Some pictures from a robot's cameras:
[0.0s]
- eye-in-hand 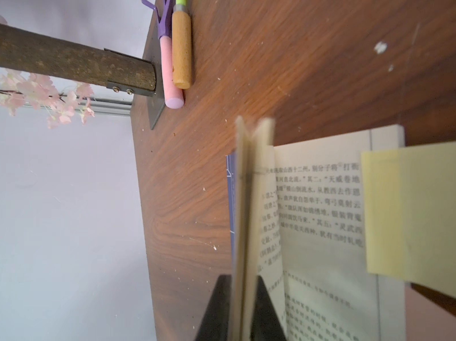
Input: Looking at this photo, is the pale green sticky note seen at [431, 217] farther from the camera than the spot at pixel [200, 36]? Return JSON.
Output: {"answer": false}
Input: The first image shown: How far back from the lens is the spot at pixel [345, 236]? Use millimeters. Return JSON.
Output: {"answer_mm": 105}
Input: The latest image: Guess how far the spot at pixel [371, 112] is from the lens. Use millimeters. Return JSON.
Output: {"answer_mm": 93}
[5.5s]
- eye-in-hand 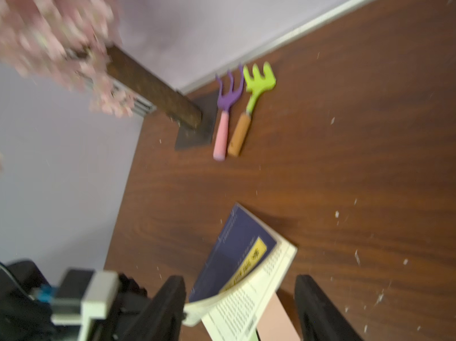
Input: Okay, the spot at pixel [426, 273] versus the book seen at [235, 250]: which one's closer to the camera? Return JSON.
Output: {"answer": "spot at pixel [426, 273]"}
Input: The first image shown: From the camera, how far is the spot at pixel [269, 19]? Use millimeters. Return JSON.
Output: {"answer_mm": 143}
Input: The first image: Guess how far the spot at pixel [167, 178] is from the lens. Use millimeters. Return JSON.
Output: {"answer_mm": 362}
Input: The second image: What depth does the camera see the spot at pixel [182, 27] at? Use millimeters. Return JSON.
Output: {"answer_mm": 435}
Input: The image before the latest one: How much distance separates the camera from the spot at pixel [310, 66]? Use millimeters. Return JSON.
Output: {"answer_mm": 118}
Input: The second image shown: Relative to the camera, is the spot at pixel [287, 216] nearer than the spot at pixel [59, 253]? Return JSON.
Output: {"answer": true}
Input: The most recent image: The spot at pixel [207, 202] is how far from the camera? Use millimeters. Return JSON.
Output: {"answer_mm": 406}
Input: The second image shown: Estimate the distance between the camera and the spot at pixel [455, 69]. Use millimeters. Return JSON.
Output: {"answer_mm": 229}
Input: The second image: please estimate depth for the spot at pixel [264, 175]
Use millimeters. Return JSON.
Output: {"answer_mm": 343}
